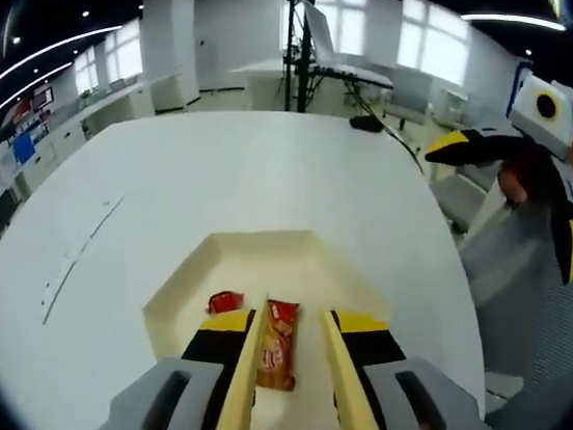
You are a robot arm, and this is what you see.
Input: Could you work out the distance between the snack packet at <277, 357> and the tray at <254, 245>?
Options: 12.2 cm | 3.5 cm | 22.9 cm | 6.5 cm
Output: 12.2 cm
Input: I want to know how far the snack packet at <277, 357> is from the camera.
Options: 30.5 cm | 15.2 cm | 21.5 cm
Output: 15.2 cm
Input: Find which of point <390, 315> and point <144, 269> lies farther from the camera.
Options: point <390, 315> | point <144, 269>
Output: point <144, 269>
